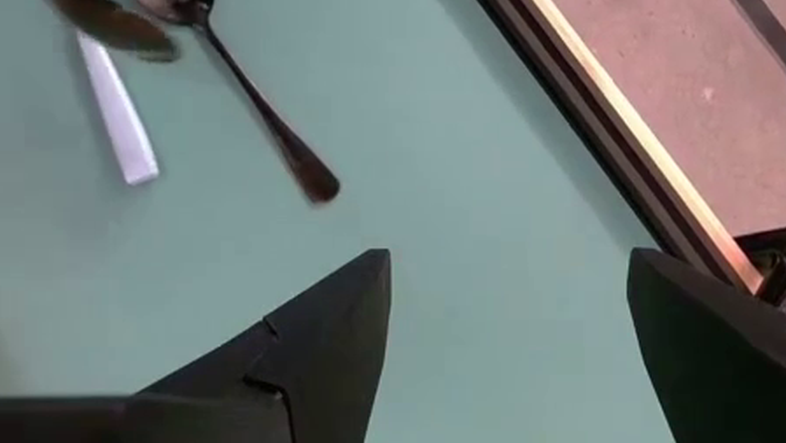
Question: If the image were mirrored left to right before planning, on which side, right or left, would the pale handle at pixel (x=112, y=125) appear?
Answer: right

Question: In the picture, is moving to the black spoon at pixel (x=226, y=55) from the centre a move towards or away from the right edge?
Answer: away from

